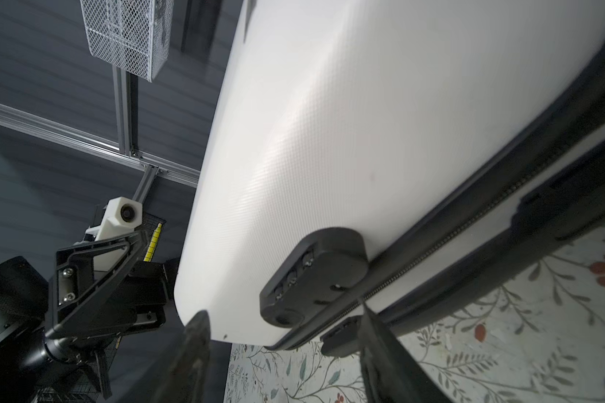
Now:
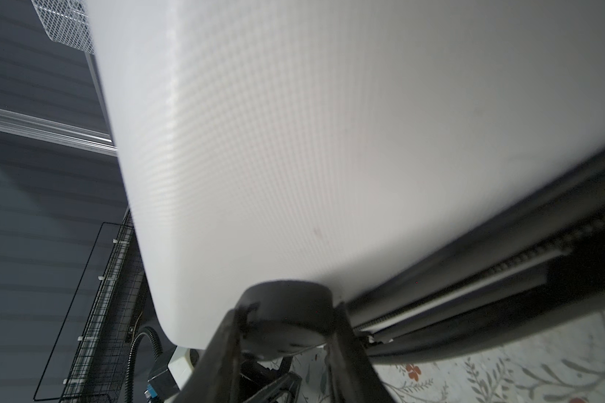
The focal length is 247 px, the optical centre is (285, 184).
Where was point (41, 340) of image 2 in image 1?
hidden
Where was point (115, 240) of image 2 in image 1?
hidden
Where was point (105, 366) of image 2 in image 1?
hidden
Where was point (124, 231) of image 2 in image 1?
hidden
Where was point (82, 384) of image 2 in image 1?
hidden
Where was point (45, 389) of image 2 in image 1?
hidden
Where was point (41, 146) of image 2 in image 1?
[51, 147]
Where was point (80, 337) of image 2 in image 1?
hidden
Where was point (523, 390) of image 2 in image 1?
[449, 329]
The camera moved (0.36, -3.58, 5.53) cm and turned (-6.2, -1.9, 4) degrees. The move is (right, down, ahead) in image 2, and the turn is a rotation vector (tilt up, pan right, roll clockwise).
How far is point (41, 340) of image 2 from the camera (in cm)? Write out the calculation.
Same point in image 1: hidden, so can't triangulate
Estimated depth ≈ 54.7 cm
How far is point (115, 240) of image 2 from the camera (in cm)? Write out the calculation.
Same point in image 1: hidden, so can't triangulate
Estimated depth ≈ 66.5 cm
